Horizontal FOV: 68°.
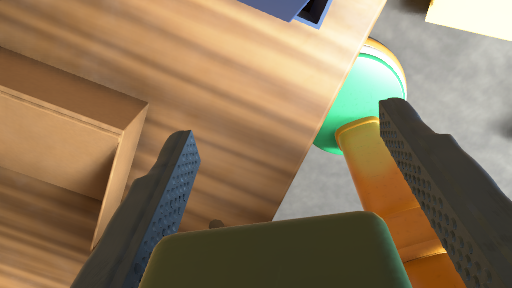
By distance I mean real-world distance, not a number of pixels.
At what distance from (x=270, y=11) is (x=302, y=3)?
6.5 centimetres

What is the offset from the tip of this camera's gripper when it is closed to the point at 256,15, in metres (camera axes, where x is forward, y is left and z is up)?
(0.311, 0.012, 0.157)

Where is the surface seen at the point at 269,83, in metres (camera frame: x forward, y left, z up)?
(0.516, -0.018, 0.082)

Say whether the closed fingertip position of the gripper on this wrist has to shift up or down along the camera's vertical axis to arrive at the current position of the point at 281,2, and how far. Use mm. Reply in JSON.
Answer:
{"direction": "up", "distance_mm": 116}

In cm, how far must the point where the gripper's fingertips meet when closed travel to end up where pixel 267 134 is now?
38.1

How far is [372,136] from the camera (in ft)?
3.682

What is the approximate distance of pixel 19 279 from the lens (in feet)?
2.282

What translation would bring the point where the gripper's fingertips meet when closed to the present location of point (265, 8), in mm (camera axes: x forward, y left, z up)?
(194, 4, 124)

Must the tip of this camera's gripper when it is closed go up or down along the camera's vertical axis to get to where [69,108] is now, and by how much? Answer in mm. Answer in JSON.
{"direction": "up", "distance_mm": 36}

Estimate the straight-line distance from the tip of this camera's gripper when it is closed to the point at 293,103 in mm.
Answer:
364

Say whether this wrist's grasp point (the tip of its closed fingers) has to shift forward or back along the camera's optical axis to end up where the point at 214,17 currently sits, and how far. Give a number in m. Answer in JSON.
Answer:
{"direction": "forward", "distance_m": 0.314}

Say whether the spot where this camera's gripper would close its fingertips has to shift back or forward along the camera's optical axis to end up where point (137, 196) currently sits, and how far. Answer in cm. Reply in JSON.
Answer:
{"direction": "back", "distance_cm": 4.3}

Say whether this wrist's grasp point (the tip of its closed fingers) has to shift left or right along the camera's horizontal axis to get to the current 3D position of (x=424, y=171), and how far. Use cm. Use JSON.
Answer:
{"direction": "right", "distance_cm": 3.6}

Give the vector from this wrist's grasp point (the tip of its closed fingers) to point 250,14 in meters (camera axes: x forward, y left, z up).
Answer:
(0.310, 0.020, 0.158)

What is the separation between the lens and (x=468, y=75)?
4.484 feet

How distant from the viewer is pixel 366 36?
1.592 feet

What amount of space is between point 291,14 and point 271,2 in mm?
24

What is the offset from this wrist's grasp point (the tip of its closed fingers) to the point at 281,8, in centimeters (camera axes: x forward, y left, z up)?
(17.4, -1.0, 11.7)

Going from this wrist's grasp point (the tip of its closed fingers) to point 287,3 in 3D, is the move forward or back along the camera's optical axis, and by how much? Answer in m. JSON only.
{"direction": "forward", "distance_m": 0.153}

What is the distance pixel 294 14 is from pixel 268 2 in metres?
0.026
